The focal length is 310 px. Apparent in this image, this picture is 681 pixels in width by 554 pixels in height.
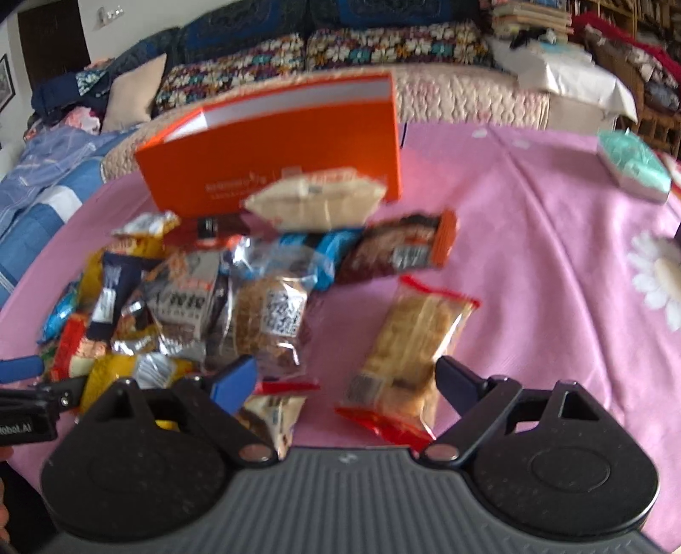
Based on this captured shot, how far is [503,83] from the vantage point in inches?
28.13

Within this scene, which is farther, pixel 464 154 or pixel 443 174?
pixel 464 154

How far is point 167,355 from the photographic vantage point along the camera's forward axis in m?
0.166

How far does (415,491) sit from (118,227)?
0.499 meters

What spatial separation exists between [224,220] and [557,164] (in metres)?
0.414

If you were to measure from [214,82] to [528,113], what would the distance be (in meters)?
1.184

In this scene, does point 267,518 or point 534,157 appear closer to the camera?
point 267,518

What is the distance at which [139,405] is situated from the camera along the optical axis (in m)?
0.066

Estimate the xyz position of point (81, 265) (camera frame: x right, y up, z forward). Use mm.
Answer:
(-378, 25, 325)

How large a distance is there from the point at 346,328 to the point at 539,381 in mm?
129

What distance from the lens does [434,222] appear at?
20.9 cm

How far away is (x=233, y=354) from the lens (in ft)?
0.540

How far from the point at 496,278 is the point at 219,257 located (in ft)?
0.654

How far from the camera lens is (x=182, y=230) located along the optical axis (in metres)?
0.239

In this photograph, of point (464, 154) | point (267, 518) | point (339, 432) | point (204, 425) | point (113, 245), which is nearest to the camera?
point (267, 518)

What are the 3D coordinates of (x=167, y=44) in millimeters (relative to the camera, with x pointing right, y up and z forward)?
(-987, 1290, 1126)

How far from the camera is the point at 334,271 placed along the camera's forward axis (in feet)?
0.691

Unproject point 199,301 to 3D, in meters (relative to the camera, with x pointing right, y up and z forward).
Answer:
(-0.090, -0.011, 0.173)

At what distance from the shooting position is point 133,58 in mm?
1169

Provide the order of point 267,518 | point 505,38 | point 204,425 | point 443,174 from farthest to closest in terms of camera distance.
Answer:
1. point 505,38
2. point 443,174
3. point 204,425
4. point 267,518

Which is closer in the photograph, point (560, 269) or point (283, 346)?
point (283, 346)

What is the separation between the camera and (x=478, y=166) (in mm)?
347

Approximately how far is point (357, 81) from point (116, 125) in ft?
4.981
